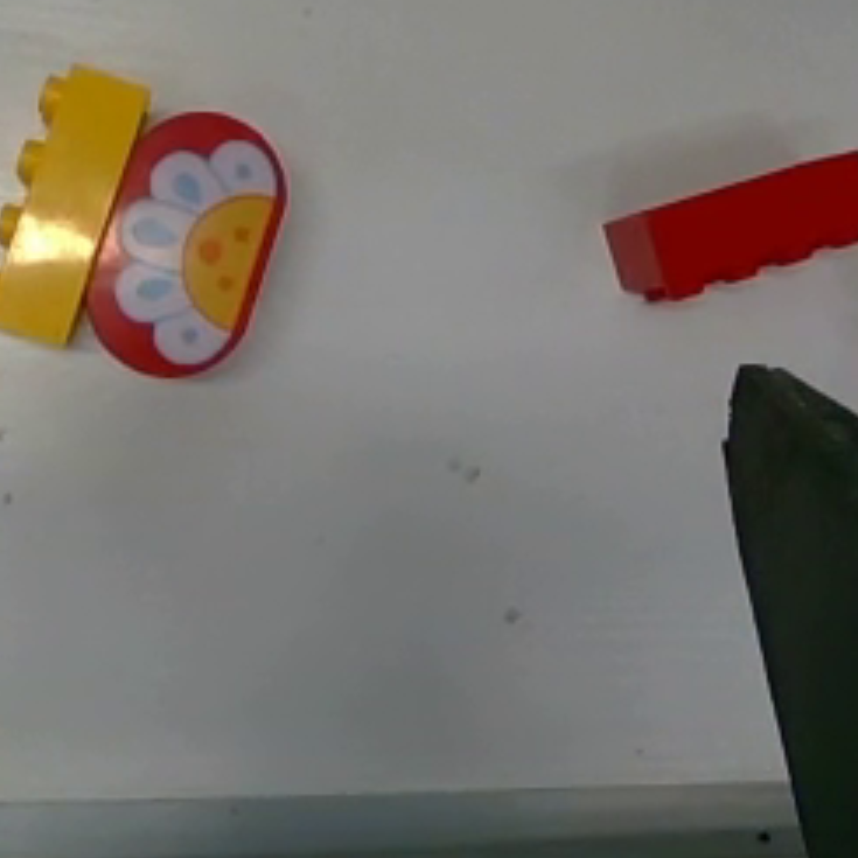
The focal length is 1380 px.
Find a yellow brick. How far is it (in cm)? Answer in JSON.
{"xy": [96, 110], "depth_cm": 31.9}
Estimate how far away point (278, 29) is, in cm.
36.0
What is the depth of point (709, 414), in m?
0.376
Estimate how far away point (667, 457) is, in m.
0.373
